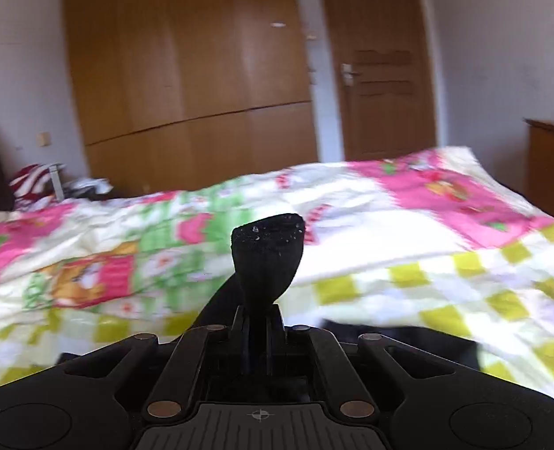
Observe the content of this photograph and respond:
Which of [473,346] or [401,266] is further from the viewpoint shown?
[401,266]

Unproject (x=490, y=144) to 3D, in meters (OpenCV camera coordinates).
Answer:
(1.551, -0.592, 1.969)

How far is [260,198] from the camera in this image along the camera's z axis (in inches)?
36.00

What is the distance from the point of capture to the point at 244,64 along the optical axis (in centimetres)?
192.1

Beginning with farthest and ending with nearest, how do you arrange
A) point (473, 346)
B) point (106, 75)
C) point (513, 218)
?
point (106, 75), point (513, 218), point (473, 346)

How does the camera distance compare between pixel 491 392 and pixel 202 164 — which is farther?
pixel 202 164

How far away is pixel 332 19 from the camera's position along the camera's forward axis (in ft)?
7.46

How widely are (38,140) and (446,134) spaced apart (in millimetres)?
3145

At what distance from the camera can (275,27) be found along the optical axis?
6.022 feet

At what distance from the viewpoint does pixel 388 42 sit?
92.44 inches

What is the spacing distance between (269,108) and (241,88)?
0.22 metres

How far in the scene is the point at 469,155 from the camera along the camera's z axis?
3.183ft

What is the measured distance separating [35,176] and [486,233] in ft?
5.85

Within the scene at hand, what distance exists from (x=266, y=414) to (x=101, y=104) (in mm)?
2440

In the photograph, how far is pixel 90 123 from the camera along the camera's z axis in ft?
6.61

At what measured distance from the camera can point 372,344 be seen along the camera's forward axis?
0.275 ft

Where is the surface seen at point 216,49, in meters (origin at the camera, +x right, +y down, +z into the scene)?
(-0.374, -1.131, 1.873)
